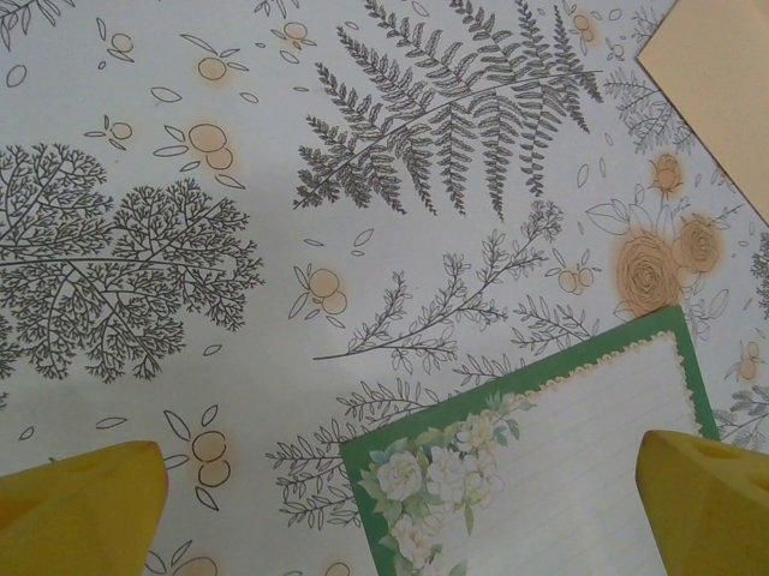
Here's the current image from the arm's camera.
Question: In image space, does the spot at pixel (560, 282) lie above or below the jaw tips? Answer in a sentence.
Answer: The spot at pixel (560, 282) appears above the jaw tips in the camera image.

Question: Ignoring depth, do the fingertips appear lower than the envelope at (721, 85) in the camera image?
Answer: Yes.

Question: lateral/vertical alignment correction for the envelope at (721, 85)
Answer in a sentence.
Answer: Adjust 18.0 centimeters to the right and 6.1 centimeters up.

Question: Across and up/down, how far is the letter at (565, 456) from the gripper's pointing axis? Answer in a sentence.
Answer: The in-plane displacement from the gripper axis to the letter at (565, 456) amounts to 6.9 centimeters to the right and 7.0 centimeters down.

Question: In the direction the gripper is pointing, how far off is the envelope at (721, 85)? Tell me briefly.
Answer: Around 20.9 centimeters to go.

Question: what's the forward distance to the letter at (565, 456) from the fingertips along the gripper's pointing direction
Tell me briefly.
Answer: Still 7.0 centimeters.

